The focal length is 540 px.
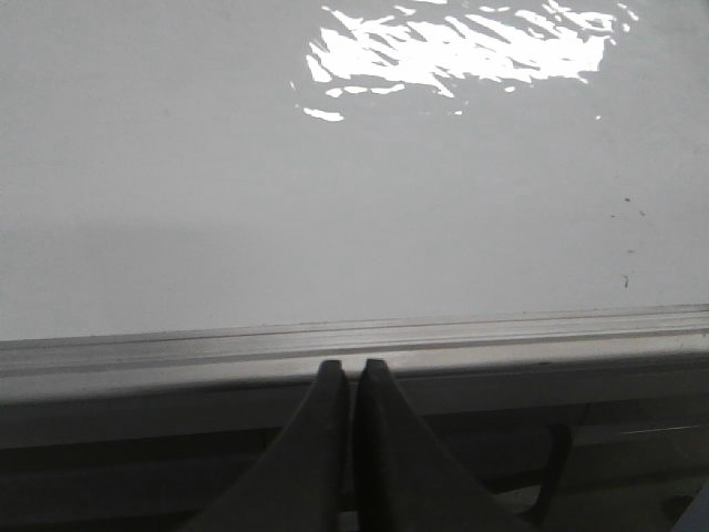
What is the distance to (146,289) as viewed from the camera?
19.1cm

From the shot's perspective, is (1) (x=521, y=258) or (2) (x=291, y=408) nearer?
(2) (x=291, y=408)

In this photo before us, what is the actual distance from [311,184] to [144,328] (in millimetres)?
79

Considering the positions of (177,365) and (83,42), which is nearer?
(177,365)

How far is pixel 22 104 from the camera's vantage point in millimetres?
201

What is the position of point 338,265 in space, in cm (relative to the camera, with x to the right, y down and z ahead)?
(-0.6, 0.8, 20.3)

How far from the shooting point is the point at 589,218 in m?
0.223

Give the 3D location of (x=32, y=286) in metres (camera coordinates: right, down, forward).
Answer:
(-0.108, 0.014, 0.184)

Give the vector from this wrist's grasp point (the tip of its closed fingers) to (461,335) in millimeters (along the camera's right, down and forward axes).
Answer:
(38, -1, 78)

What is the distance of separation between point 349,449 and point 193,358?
83 mm

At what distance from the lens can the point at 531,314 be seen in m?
0.207

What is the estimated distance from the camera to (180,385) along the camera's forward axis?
16.8 centimetres

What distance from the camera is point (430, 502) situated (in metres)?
0.067

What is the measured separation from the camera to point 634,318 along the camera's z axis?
21.0 cm

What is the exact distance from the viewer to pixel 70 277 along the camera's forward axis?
0.615 feet

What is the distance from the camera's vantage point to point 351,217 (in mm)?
208

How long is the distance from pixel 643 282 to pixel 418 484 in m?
0.181

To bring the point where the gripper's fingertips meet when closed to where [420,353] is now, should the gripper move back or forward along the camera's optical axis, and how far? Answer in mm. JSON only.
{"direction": "forward", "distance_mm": 73}

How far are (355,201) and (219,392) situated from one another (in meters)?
0.085

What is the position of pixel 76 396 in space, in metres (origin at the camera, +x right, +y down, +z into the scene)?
(-0.082, 0.045, 0.162)

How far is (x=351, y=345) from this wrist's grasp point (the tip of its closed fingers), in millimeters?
69

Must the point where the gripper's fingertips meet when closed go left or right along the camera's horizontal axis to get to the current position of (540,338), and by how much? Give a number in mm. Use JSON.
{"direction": "right", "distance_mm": 67}

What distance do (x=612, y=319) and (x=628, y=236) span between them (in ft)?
0.121

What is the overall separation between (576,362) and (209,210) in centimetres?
14.3
